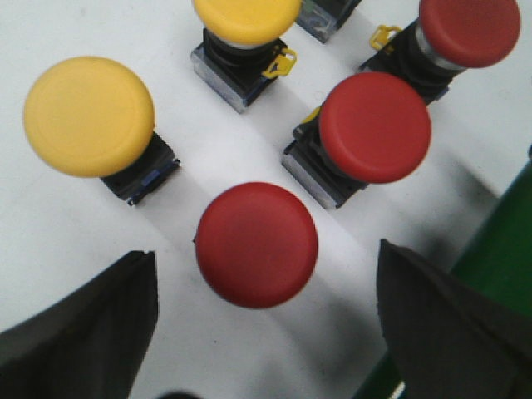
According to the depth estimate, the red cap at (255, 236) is 12.4 cm from the camera.
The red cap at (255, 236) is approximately 3.7 cm in width.
